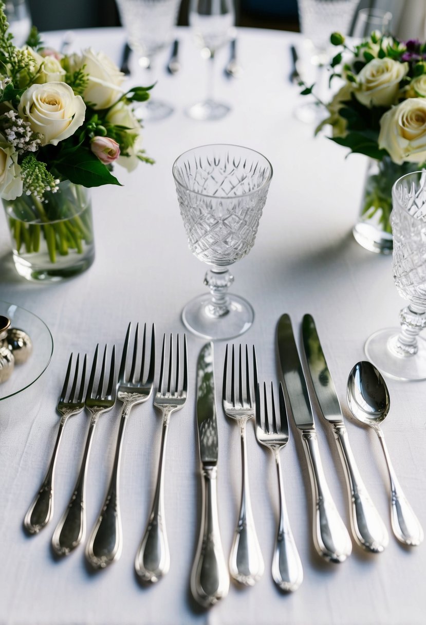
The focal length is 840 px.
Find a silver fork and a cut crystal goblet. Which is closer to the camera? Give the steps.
Silver fork: pixel (155, 524), depth ≈ 60.9 cm
Cut crystal goblet: pixel (221, 228), depth ≈ 73.3 cm
Depths: 60.9 < 73.3
Closer to the camera: silver fork
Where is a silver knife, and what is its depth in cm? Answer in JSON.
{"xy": [209, 528], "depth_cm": 60.4}
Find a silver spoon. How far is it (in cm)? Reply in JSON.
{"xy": [371, 416], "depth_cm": 69.3}
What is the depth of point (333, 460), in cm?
66.2
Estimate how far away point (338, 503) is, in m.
0.631
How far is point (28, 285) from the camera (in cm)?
83.0
